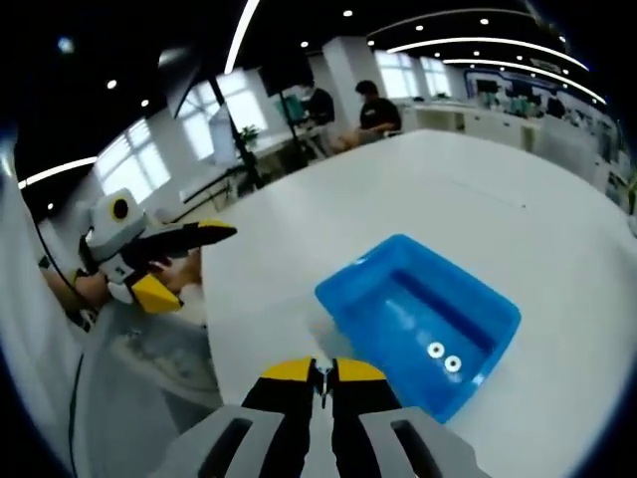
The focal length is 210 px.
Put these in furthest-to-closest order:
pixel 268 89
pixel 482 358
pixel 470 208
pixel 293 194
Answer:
pixel 268 89 → pixel 293 194 → pixel 470 208 → pixel 482 358

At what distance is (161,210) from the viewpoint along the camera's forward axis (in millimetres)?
3273

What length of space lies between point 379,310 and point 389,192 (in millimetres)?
300

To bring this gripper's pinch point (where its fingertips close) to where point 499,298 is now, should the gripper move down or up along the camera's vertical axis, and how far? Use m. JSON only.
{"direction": "up", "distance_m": 0.023}

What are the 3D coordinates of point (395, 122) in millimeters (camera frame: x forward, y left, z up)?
(1703, -737, 1308)

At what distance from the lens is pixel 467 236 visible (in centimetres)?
27.2

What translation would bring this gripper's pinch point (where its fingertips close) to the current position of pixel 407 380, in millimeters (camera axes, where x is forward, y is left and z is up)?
(33, -76, -55)

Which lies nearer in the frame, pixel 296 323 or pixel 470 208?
pixel 296 323

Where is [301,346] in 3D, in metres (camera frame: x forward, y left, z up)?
(0.223, 0.023, -0.103)

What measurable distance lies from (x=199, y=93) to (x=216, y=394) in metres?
4.45

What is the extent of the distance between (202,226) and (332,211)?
0.28 metres

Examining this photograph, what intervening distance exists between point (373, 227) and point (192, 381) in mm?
368

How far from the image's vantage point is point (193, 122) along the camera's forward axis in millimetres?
2796

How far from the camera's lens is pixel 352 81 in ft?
8.81

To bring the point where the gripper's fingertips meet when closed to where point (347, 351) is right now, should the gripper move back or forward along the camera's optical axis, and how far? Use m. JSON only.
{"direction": "forward", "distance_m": 0.079}

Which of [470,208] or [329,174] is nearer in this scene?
[470,208]

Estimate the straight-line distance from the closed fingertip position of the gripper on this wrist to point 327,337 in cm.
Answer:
10.2

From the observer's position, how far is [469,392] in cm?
9.4

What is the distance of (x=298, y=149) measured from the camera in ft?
6.03

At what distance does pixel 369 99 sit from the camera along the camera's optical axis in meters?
1.69

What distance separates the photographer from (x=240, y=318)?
277 millimetres

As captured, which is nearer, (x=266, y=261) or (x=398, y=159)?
(x=266, y=261)

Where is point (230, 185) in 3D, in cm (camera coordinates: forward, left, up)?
(192.5, 92.2, 70.3)

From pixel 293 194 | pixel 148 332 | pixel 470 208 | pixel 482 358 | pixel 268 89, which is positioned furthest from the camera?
pixel 268 89

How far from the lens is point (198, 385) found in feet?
0.67

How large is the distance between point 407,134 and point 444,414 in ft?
3.57

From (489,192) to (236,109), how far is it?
165.39 inches
